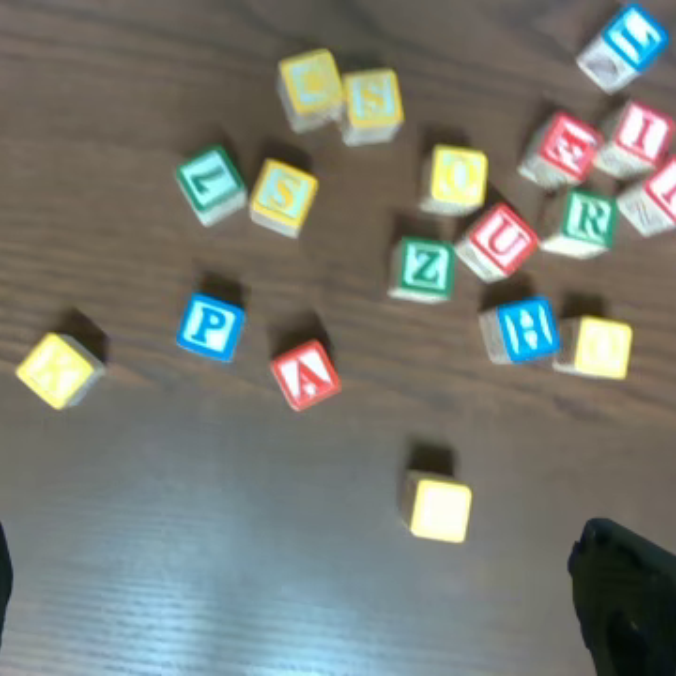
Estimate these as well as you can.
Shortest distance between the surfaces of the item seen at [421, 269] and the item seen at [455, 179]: 0.022 meters
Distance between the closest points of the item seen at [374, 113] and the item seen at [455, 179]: 0.023 meters
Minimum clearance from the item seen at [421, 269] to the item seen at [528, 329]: 0.028 meters
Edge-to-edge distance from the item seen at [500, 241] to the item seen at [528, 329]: 0.015 meters
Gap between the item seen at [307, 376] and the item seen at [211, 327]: 0.021 meters
